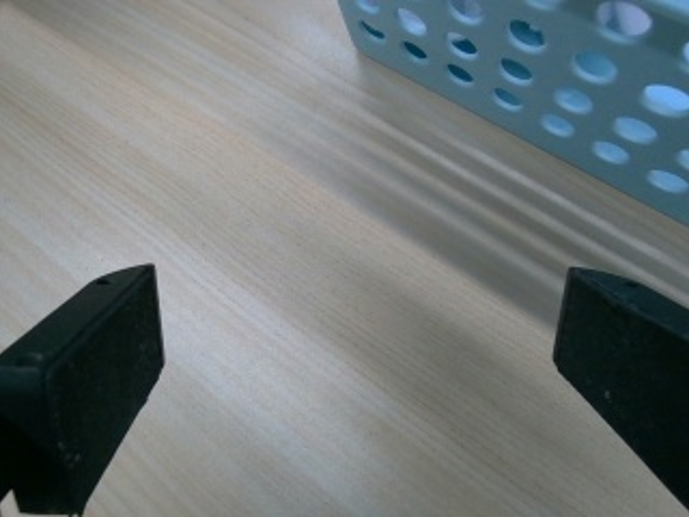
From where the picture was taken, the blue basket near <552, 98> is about 11.8cm away.
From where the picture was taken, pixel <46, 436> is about 5.8cm away.
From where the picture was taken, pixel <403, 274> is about 15.3cm away.
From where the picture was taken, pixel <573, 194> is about 14.7cm away.
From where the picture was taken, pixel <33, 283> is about 17.8cm away.
